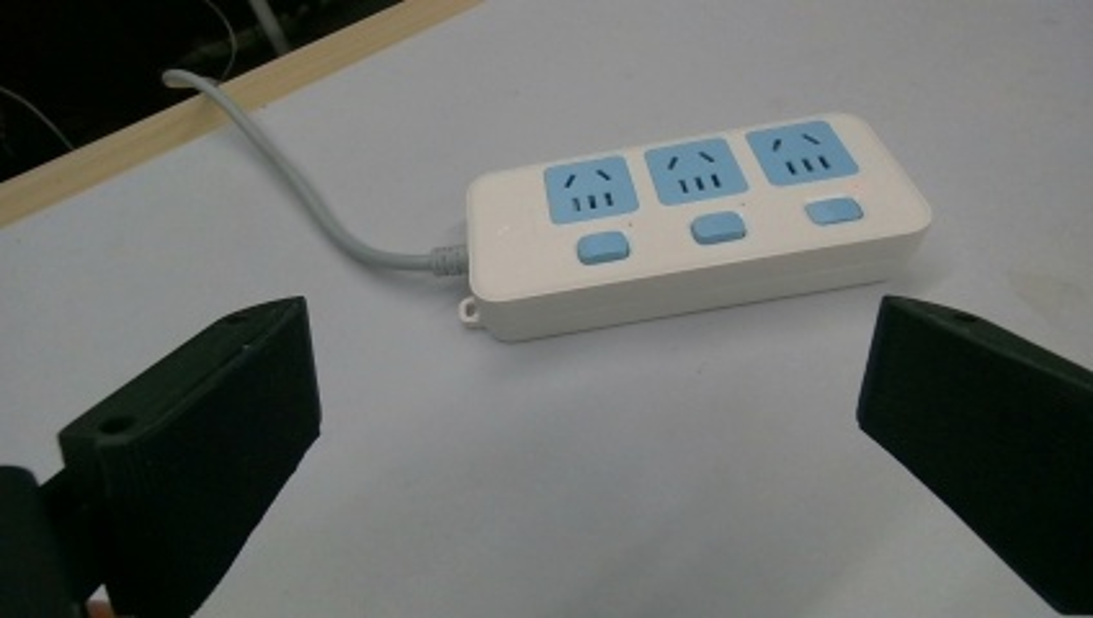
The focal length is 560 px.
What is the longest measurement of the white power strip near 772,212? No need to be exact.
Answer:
Estimated 17 cm.
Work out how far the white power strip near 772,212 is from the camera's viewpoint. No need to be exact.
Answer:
I'd say 20 cm.
